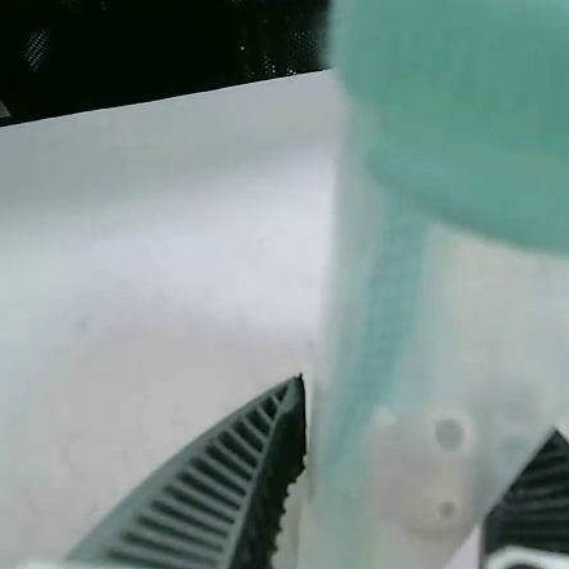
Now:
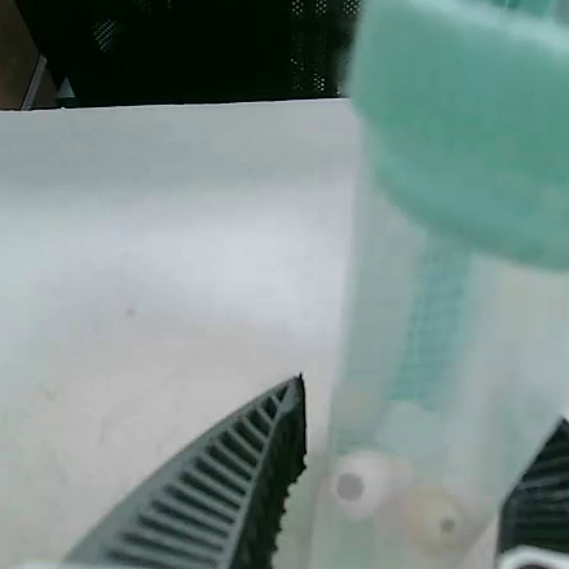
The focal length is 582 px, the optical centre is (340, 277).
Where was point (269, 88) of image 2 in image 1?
[216, 79]
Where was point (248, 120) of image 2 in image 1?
[198, 114]
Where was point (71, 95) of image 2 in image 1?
[7, 114]
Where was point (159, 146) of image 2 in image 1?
[108, 152]
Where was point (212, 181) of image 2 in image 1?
[168, 181]
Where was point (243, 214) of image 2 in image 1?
[204, 209]
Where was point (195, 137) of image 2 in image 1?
[145, 138]
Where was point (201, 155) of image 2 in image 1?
[153, 156]
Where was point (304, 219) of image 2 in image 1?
[267, 206]
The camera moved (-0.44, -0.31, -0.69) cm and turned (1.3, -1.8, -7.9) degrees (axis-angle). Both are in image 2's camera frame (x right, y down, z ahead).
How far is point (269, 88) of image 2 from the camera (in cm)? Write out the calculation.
Match in image 1: (216, 79)
Lens distortion: small
Corrected for the turn = (216, 79) rotated by (-1.3, 1.8, 7.9) degrees = (263, 81)
Shift in y = 81 − 88 = -7 px, too small to triangulate
Depth by eye ≈ 52.2 cm
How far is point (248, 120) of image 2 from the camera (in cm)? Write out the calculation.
Match in image 1: (198, 114)
Lens distortion: small
Corrected for the turn = (198, 114) rotated by (-1.3, 1.8, 7.9) degrees = (240, 113)
Shift in x = 240 − 248 = -8 px, too small to triangulate
Depth by eye ≈ 42.0 cm
